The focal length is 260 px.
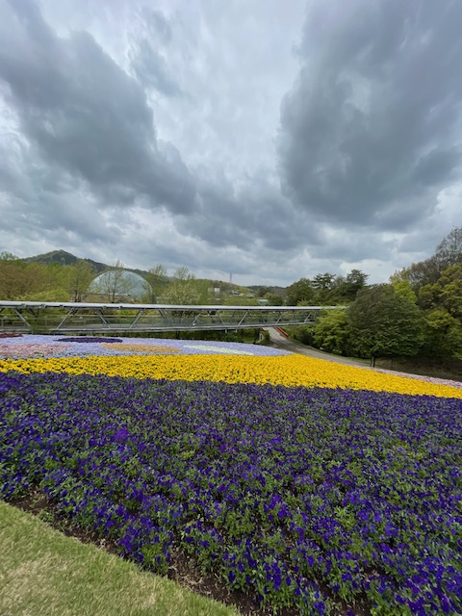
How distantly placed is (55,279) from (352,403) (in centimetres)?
3936

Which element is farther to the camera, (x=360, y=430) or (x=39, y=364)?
(x=39, y=364)

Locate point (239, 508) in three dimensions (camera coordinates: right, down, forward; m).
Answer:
(0.08, 1.99, 2.56)

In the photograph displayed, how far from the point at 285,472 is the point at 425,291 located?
104 ft

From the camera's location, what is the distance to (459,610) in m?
1.76

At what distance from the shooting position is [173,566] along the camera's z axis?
2.07 metres

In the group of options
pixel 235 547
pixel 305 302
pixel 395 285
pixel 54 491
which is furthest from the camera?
pixel 305 302

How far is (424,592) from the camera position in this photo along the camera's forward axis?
1.78 m

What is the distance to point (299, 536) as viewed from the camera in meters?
2.28

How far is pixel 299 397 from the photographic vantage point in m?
5.83

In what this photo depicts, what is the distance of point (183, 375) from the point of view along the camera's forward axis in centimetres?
721

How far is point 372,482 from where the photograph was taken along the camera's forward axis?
3035 millimetres

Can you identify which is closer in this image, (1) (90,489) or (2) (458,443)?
(1) (90,489)

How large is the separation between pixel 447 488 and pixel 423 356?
30.4 metres

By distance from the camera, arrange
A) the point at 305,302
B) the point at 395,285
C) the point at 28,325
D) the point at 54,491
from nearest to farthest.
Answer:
the point at 54,491, the point at 28,325, the point at 395,285, the point at 305,302

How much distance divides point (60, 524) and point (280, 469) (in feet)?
7.57

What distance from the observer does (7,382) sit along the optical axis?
4992 millimetres

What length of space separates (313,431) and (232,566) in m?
2.64

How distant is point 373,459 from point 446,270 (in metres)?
31.5

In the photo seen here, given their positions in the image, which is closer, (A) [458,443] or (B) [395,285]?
(A) [458,443]

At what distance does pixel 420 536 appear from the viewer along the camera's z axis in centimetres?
229

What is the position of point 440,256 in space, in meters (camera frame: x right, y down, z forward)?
(26.49, -6.52, 32.56)

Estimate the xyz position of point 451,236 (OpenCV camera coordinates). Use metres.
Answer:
(27.38, -8.89, 31.89)
